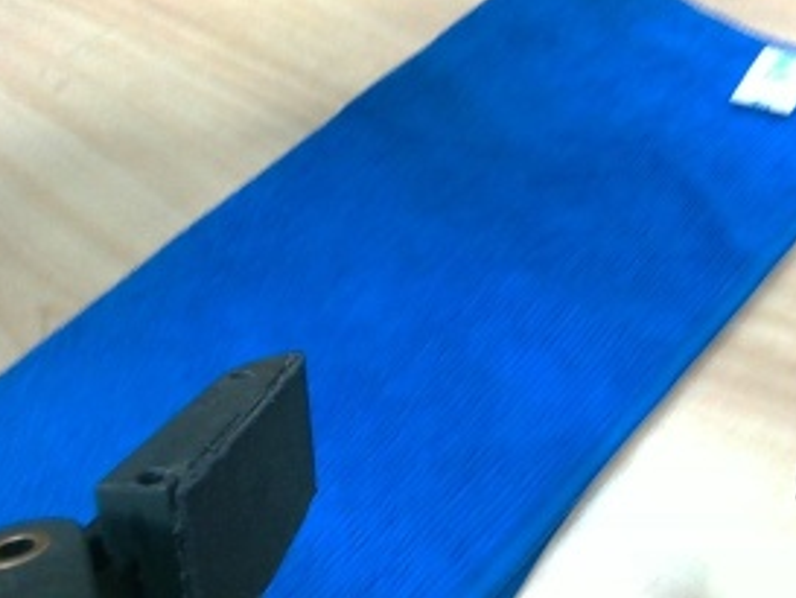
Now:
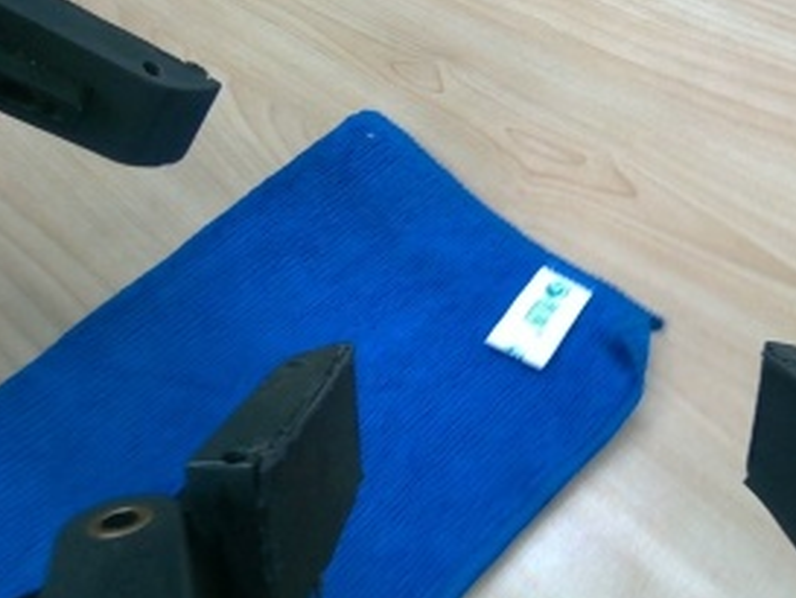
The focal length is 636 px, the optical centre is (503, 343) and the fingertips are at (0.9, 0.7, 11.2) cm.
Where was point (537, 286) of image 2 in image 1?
[767, 58]
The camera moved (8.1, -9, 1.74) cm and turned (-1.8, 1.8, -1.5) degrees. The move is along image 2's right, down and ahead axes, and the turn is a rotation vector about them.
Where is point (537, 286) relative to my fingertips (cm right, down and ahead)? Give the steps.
Same point in image 1: (767, 58)
Lens distortion: small
Without the rotation = (767, 58) rotated by (1.8, -1.8, 1.5) degrees = (755, 44)
Disparity in y = 44 - 286 = -242 px
Pixels from centre = 44 - 343 = -299 px
Depth = (focal length × move down - pixels from centre × move ahead) / disparity = (636 × (-9) - (-299) × 1.74) / (-242) = (-5724 - (-520.26)) / (-242) = -5203.74 / (-242) = 21.5 cm
Right of the camera = (x - centre x) × depth / focal length = (537 - 503) × 21.5 / 636 = 1.1 cm
Down from the camera = (y - centre y) × depth / focal length = (286 - 343) × 21.5 / 636 = -1.9 cm
Offset = (right, down, depth) - fingertips = (1.1, -1.9, 21.5) - (0.9, 0.7, 11.2) = (0.2, -2.6, 10.3) cm
Is that point where the fingertips would close? no
